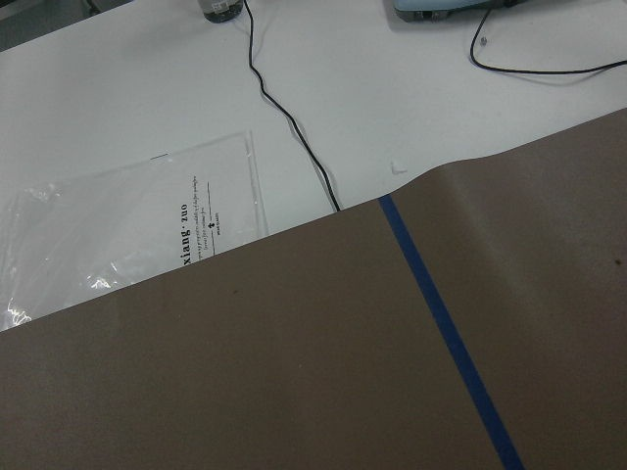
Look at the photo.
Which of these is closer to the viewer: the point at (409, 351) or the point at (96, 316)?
the point at (409, 351)
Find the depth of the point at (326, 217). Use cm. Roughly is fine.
37 centimeters
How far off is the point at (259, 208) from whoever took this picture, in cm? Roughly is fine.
52 centimeters
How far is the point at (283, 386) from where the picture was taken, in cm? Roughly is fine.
30 centimeters
